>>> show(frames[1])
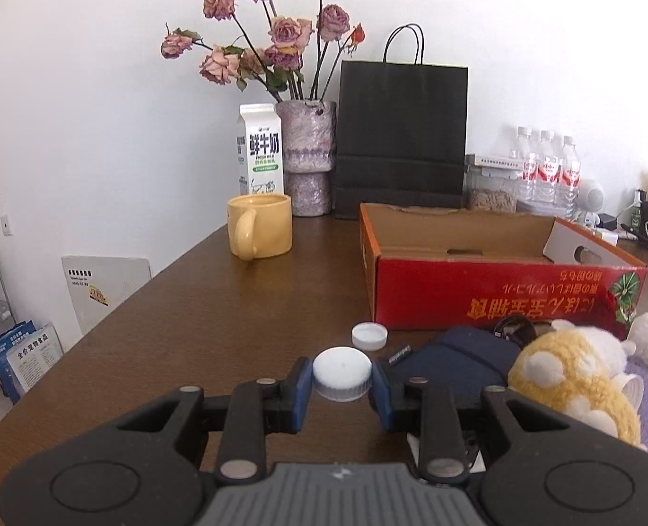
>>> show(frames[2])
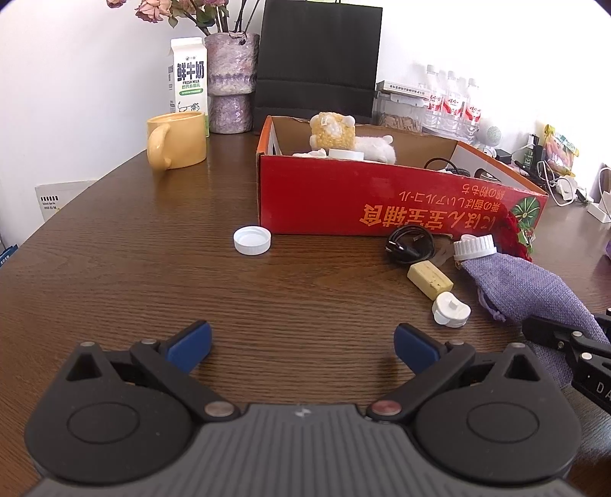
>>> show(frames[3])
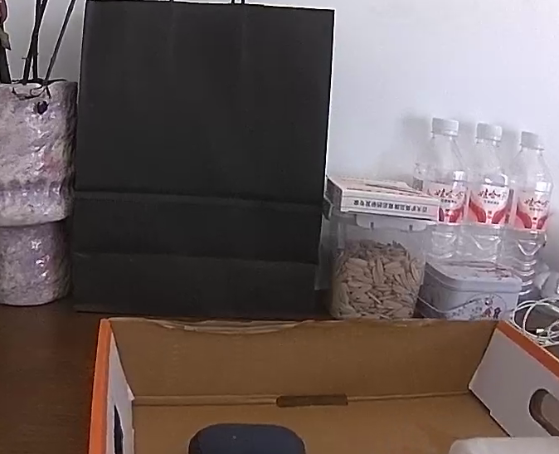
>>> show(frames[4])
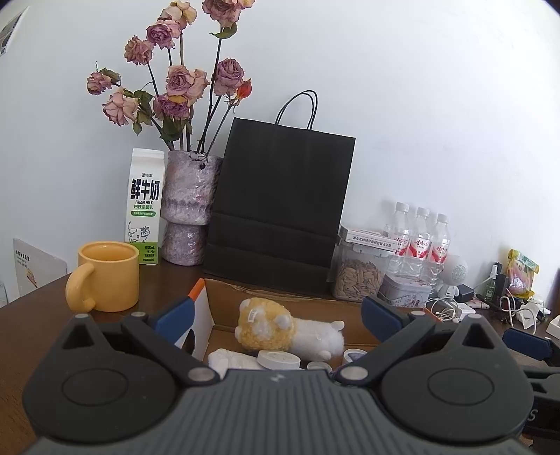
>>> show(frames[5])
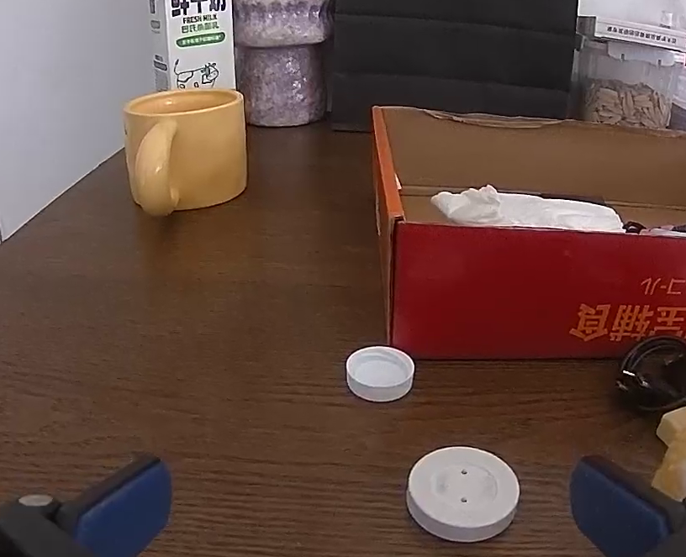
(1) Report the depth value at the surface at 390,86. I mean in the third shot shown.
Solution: ~733 mm
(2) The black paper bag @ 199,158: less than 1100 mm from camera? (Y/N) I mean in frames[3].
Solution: Y
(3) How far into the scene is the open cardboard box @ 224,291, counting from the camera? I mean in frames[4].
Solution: ~320 mm
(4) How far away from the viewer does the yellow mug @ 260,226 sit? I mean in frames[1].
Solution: ~476 mm
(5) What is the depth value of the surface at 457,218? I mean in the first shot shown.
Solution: ~493 mm
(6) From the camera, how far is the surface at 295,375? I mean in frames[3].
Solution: ~469 mm
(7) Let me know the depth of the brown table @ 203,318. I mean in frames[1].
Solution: ~338 mm
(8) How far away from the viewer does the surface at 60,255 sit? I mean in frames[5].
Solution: ~398 mm
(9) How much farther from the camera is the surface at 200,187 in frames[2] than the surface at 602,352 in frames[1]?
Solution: 152 mm
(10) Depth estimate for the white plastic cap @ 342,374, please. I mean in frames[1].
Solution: ~126 mm
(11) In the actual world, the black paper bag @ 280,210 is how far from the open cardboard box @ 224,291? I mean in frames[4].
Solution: ~230 mm
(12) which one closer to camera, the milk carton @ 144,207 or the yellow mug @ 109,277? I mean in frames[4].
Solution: The yellow mug
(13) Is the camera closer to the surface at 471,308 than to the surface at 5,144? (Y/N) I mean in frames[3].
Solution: N
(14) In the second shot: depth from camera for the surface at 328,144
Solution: ~323 mm
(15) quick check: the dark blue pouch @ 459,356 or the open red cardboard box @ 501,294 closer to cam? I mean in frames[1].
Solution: The dark blue pouch
